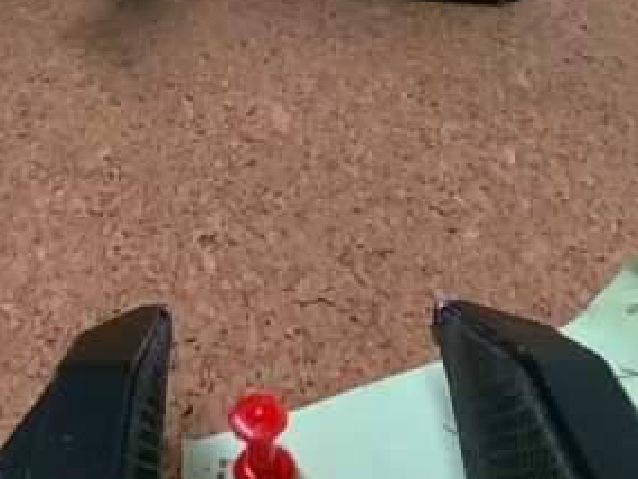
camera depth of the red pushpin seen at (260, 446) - 100 millimetres
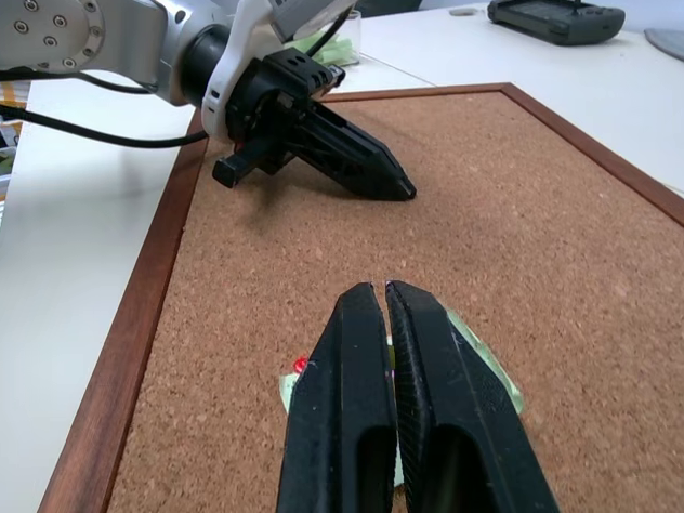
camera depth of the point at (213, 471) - 125 millimetres
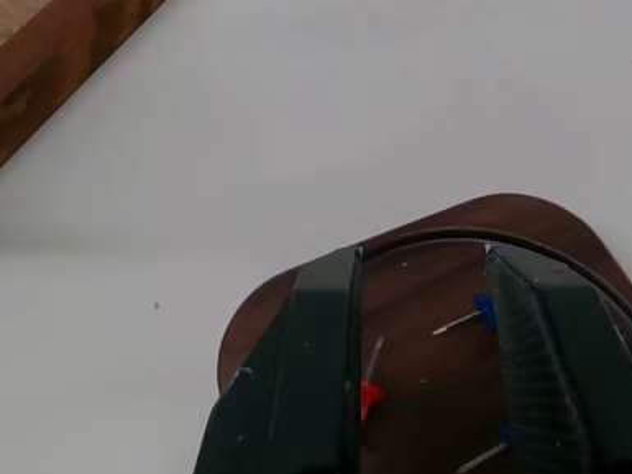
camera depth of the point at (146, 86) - 201 millimetres
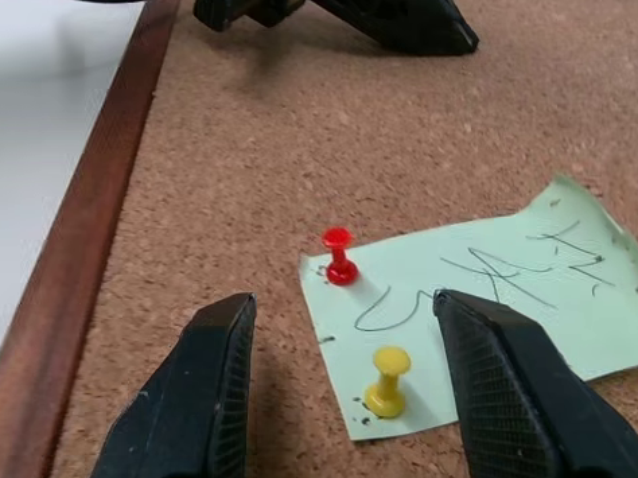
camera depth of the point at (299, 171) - 160 millimetres
